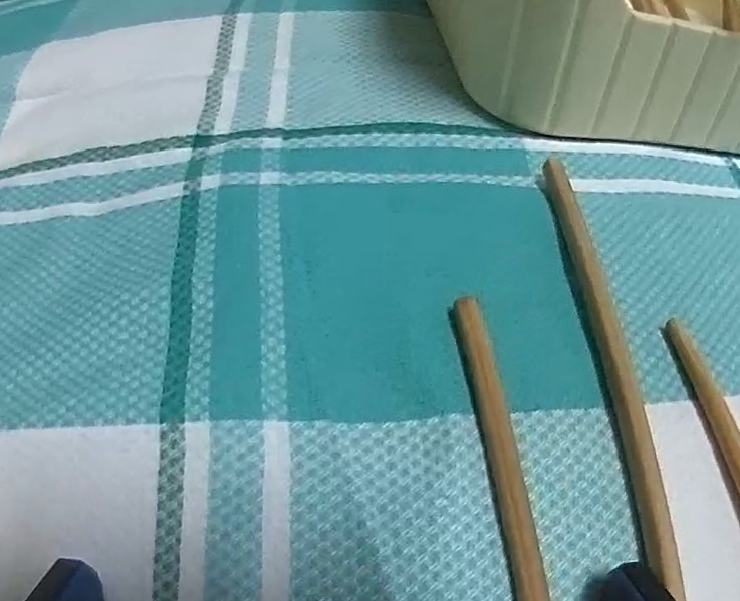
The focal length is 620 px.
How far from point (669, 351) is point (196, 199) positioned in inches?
4.97

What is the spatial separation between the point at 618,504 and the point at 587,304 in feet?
0.16

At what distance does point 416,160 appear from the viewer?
0.17 metres

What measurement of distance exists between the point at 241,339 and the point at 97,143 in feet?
0.30

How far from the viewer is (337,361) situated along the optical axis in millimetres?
132

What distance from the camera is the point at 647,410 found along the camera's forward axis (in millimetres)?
126

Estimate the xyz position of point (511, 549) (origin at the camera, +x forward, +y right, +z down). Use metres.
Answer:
(0.106, 0.027, 0.045)

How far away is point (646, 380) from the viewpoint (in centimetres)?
13.1

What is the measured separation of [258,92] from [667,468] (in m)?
0.16

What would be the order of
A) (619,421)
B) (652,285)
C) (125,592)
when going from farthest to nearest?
(652,285) > (619,421) > (125,592)

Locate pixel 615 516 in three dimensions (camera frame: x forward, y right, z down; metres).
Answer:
(0.111, 0.050, 0.041)

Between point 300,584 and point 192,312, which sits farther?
point 192,312

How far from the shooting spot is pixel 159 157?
0.17m

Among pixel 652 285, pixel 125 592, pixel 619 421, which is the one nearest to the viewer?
pixel 125 592

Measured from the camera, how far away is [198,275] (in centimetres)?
14.5

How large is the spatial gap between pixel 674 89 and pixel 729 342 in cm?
8.0

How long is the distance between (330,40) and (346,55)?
0.01 metres

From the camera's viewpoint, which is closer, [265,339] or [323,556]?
[323,556]

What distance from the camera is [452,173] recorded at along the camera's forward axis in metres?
0.17

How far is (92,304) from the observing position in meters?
0.14

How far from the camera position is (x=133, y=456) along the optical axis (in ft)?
0.38

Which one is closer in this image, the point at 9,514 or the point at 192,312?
the point at 9,514

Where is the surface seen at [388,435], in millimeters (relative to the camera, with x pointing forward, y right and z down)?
(121, 4, 27)
